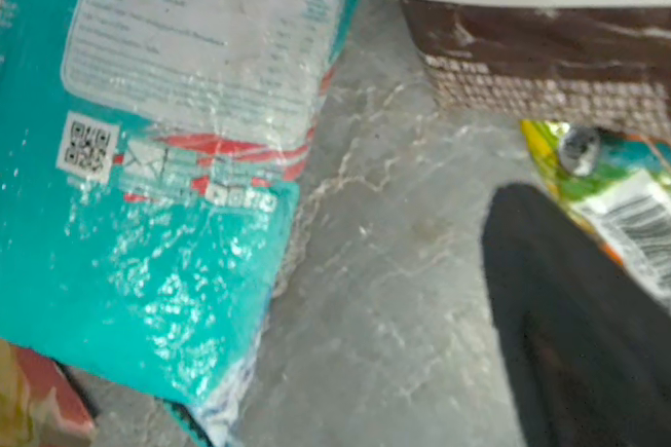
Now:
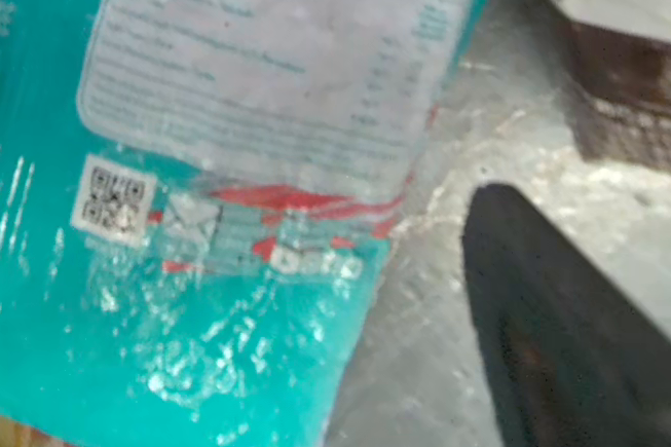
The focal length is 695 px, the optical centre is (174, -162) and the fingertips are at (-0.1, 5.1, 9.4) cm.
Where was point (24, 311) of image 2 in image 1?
[21, 241]
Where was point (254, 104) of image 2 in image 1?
[188, 70]
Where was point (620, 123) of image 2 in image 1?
[442, 71]
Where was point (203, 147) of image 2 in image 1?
[152, 104]
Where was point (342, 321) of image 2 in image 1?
[264, 248]
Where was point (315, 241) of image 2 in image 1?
[239, 180]
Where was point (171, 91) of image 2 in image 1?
[128, 62]
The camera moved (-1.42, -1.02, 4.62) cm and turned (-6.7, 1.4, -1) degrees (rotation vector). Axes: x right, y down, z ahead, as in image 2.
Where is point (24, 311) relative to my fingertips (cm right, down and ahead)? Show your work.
Match in image 1: (21, 241)
Lens distortion: small
Corrected for the turn = (21, 241) rotated by (6.7, -1.4, 1) degrees = (6, 138)
Disparity in y = 138 - 311 = -173 px
Pixels from centre = 138 - (-162) = 300 px
Depth = (focal length · move down - pixels from centre · move ahead) / disparity = (695 · (-1.02) - 300 · 4.62) / (-173) = (-708.9 - 1386) / (-173) = -2094.9 / (-173) = 12.1 cm
Right of the camera ≈ -2.6 cm
Down from the camera ≈ 7.7 cm
From the fingertips = (right, down, depth) - fingertips = (-2.6, 7.7, 12.1) - (-0.1, 5.1, 9.4) = (-2.5, 2.6, 2.7) cm
Would closing now pinch that exact spot? no
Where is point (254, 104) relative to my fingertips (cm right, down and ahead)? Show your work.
Match in image 1: (188, 70)
Lens distortion: small
Corrected for the turn = (188, 70) rotated by (6.7, -1.4, 1) degrees = (168, -17)
Disparity in y = -17 - 104 = -121 px
Pixels from centre = -17 - (-162) = 145 px
Depth = (focal length · move down - pixels from centre · move ahead) / disparity = (695 · (-1.02) - 145 · 4.62) / (-121) = (-708.9 - 669.9) / (-121) = -1378.8 / (-121) = 11.4 cm
Right of the camera ≈ 1.3 cm
Down from the camera ≈ 4.1 cm
From the fingertips = (right, down, depth) - fingertips = (1.3, 4.1, 11.4) - (-0.1, 5.1, 9.4) = (1.4, -1.0, 2.0) cm
Would closing now pinch that exact spot? no
